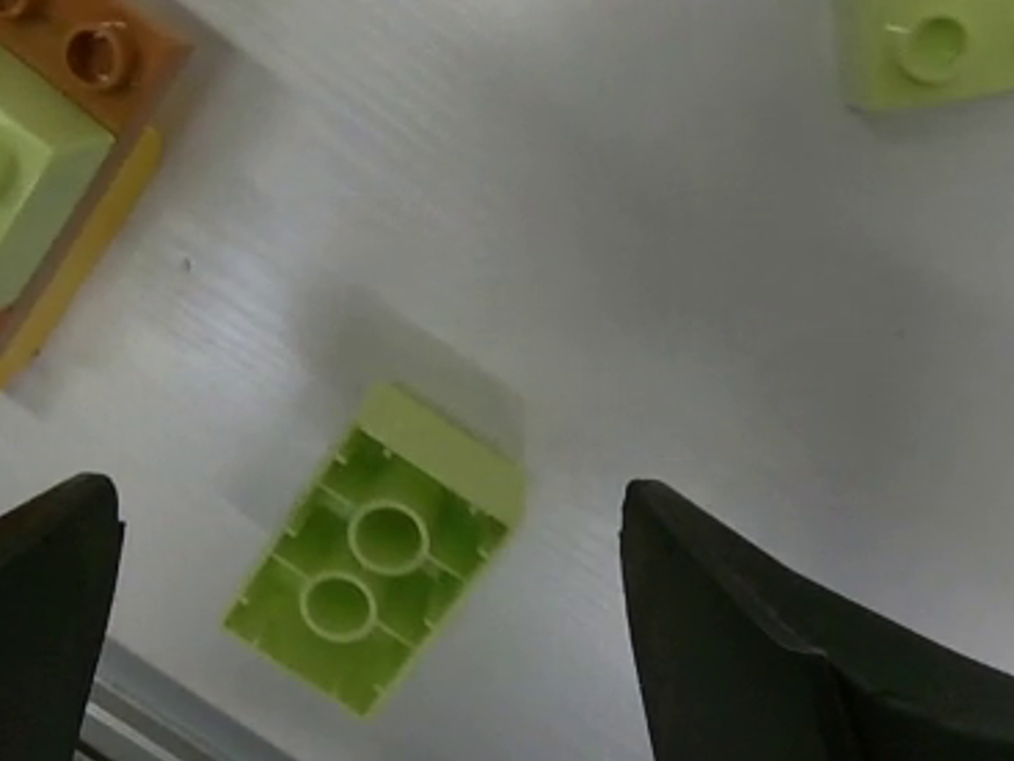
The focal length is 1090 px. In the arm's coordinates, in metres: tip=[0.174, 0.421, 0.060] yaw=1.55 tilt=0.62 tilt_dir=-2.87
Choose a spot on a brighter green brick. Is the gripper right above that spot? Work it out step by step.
Brighter green brick: at (417, 503)
Spot straight below the gripper: (403, 440)
Error right in the picture ≈ 0.003 m
Error up in the picture ≈ -0.010 m
Picture right, in the arm's axes = (cos(yaw), sin(yaw)) = (cos(1.55), sin(1.55)) = (0.021, 1.000)
Picture up, in the arm's axes = (-sin(yaw), cos(yaw)) = (-1.000, 0.021)
Move = error right × picture right + error up × picture up = 0.003 × (0.021, 1.000) + (-0.010) × (-1.000, 0.021) = (0.010, 0.003) m
New position = tip + move = (0.174, 0.421) + (0.010, 0.003) = (0.184, 0.424) m
Length of the move = √(0.010² + 0.003²) = 0.010 m
Lined up (within 0.02 m)? 0.010 < 0.02, so yes
